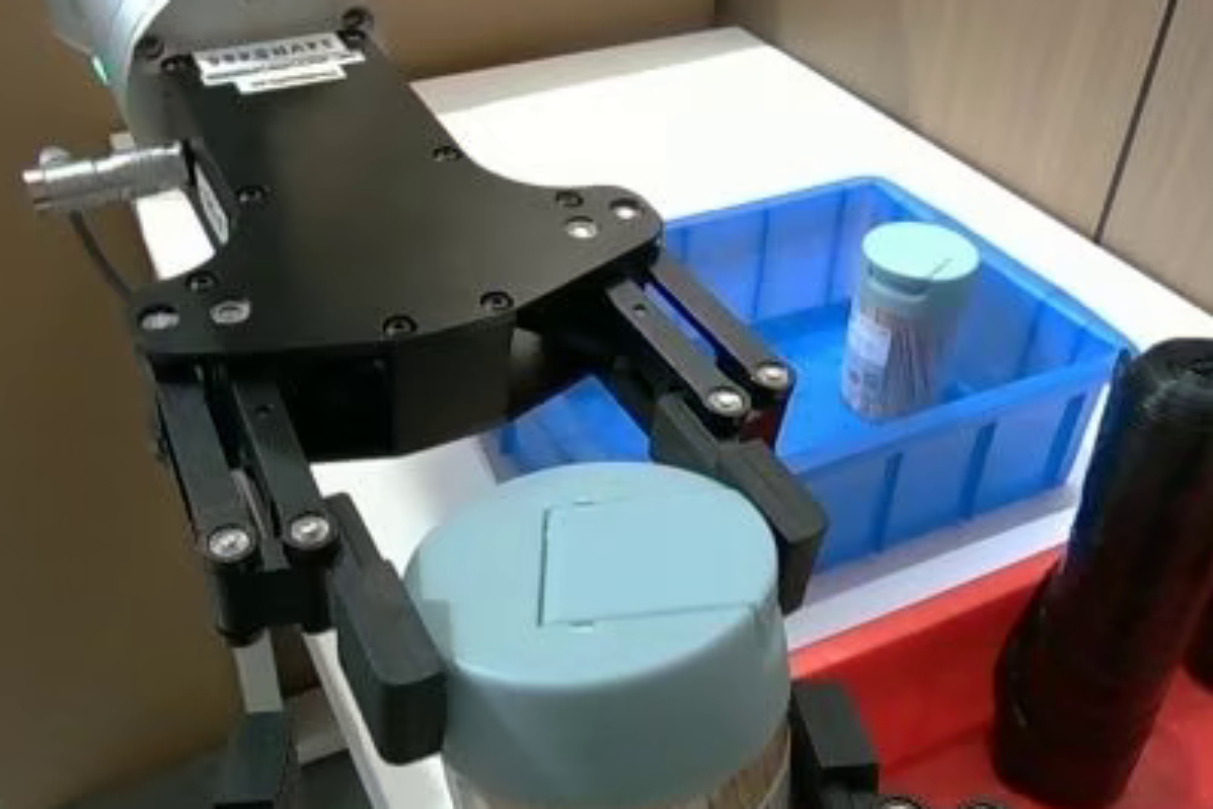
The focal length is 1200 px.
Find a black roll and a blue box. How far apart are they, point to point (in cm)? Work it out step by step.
Black roll: at (1089, 658), depth ≈ 35.3 cm
Blue box: at (752, 250), depth ≈ 58.6 cm
Offset in the image plane ≈ 15.2 cm
Depth offset = 58.6 - 35.3 = 23.3 cm
Straight-line distance = √(offset in the image plane² + depth offset²) = √(15.2² + 23.3²) = 27.8 cm
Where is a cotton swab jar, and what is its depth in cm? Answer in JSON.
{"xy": [597, 600], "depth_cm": 14.6}
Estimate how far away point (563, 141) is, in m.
0.797
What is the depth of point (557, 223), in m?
0.198
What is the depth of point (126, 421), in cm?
88.7
